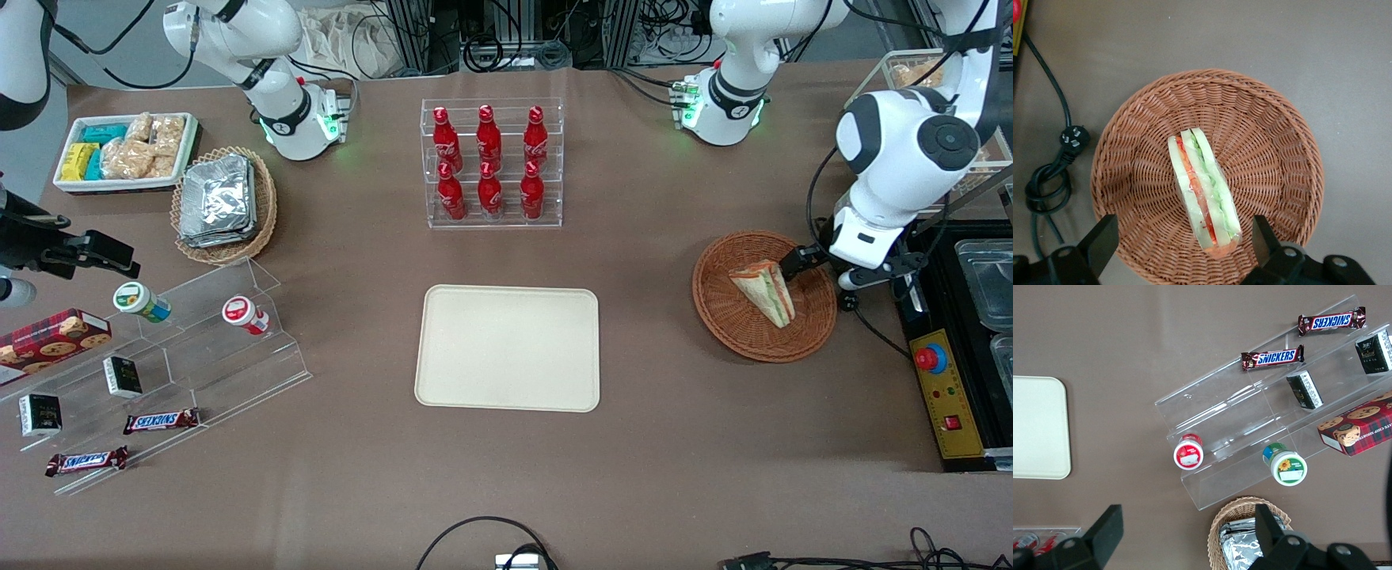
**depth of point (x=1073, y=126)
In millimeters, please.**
316 mm

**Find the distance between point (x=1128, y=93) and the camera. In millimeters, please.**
329 mm

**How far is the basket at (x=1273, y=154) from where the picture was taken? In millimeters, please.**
322 mm

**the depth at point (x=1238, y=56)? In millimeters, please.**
323 mm

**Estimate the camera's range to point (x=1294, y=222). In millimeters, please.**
303 mm

